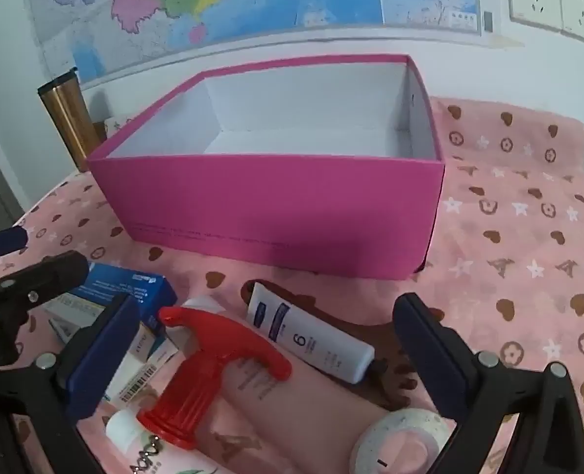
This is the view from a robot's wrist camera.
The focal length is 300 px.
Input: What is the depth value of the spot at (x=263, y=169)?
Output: 166 mm
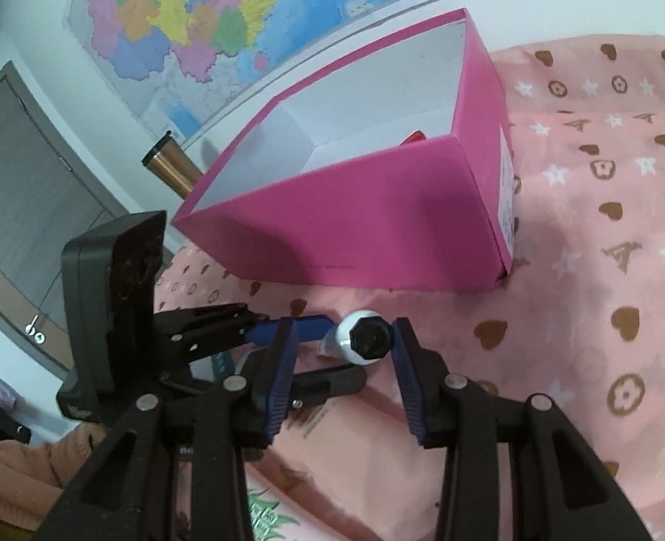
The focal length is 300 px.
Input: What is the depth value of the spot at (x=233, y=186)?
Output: 325 mm
